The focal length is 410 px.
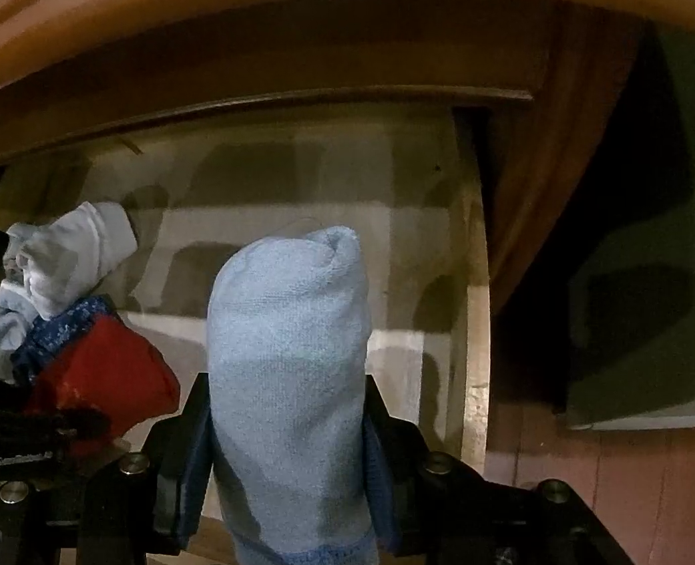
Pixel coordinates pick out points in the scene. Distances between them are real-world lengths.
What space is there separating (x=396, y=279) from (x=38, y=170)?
12.85 inches

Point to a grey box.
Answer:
(686, 294)

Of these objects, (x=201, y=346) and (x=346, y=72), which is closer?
(x=346, y=72)

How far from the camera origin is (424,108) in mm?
265

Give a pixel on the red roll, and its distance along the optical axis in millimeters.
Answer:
(112,381), 200 millimeters

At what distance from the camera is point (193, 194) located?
0.969ft

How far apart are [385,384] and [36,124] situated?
22.5cm

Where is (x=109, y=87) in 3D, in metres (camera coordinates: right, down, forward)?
(-0.083, -0.071, 0.119)

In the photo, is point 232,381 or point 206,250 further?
point 206,250

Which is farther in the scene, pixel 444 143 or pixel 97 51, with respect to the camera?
pixel 444 143

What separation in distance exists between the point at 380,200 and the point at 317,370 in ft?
0.653

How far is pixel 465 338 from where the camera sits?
0.176 m

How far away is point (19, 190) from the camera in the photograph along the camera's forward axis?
10.61 inches

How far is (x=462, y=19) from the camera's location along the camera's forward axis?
0.305 feet

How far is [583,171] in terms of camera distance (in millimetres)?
144

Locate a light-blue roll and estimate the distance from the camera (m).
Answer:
[292,401], 0.088 m

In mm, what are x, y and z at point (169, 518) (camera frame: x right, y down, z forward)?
(-33, 47, 66)

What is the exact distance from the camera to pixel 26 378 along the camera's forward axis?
22.7 cm

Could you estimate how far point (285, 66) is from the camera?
117 mm

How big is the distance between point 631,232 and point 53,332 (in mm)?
413
